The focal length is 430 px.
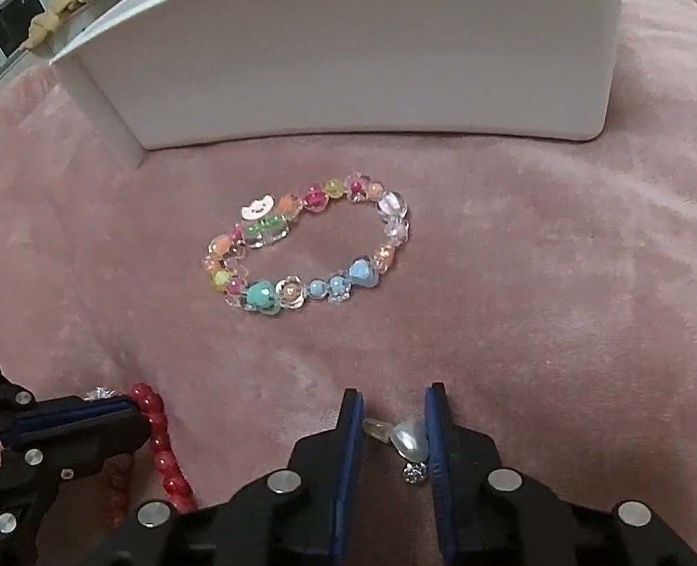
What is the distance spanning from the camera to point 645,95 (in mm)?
150

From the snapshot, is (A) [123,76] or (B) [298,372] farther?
(A) [123,76]

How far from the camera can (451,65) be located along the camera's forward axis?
0.494ft

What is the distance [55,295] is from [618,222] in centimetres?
29.6

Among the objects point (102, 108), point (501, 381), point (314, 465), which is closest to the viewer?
point (314, 465)

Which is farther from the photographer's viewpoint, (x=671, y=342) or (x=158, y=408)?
(x=158, y=408)

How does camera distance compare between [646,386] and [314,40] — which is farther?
[314,40]

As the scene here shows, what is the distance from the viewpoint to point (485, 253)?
0.140 m

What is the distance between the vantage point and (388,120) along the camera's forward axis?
188mm

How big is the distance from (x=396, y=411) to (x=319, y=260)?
68 millimetres

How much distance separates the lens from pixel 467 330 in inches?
5.08

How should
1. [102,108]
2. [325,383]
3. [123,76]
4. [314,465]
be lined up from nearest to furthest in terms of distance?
[314,465] → [325,383] → [123,76] → [102,108]

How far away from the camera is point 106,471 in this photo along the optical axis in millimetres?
147

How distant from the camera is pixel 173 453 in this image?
143 mm

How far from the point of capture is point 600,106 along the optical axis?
141 millimetres

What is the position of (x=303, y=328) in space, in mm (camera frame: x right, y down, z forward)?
(-16, 16, 153)

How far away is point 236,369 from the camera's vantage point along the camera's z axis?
5.97 inches

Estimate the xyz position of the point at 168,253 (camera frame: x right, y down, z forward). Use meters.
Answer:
(-0.090, -0.015, 0.198)

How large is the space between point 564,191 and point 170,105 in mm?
211

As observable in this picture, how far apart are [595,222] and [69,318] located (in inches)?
10.28

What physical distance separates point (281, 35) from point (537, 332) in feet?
0.503

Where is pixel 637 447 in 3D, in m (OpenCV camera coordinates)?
(0.074, 0.043, 0.086)

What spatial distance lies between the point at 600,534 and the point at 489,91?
0.524ft
